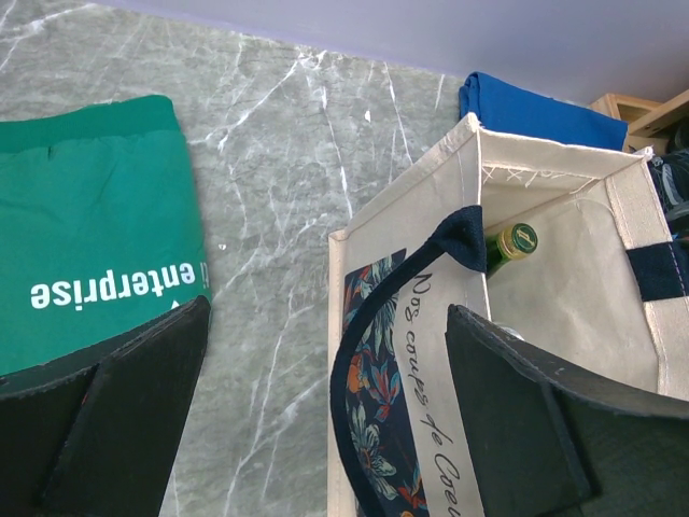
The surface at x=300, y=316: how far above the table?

Roughly 0.0 cm.

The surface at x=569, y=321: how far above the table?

Roughly 17.4 cm.

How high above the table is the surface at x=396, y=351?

Roughly 17.0 cm.

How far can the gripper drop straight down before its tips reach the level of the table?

Roughly 29.2 cm.

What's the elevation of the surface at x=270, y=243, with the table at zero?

Roughly 0.0 cm.

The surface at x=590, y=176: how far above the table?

Roughly 23.7 cm.

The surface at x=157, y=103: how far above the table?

Roughly 4.5 cm.

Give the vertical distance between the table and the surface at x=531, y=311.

Roughly 13.7 cm.

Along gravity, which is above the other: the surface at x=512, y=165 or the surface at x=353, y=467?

The surface at x=512, y=165.

